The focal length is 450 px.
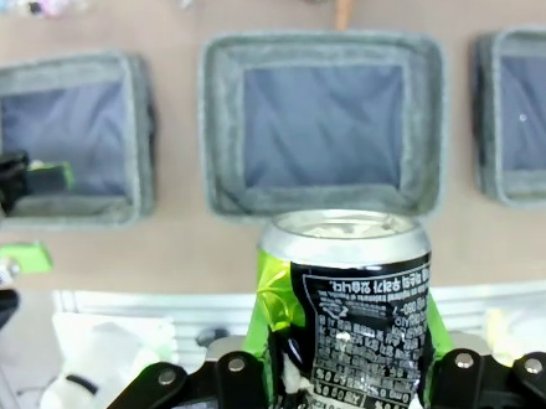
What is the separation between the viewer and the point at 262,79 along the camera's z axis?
1.876ft

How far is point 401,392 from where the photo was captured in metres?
0.12

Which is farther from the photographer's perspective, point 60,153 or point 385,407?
point 60,153

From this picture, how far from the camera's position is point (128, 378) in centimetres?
72.3

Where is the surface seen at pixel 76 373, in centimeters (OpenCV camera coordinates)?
(-31.6, 26.8, 64.5)

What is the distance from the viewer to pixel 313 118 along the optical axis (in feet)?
1.90

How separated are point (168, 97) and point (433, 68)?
0.34 m

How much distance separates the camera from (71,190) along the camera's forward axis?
61.9 cm

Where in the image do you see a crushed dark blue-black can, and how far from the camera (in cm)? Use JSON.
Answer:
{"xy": [344, 305], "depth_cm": 11.7}

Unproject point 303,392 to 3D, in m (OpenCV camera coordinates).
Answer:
(0.008, 0.055, 0.126)

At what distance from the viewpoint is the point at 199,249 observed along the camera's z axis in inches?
24.76

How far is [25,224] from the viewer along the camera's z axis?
22.75 inches

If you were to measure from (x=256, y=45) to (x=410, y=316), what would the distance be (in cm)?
50.0

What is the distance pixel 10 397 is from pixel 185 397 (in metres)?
2.25

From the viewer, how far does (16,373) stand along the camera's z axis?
174.5cm

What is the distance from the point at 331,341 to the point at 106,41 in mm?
585

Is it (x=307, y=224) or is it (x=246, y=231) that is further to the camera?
(x=246, y=231)
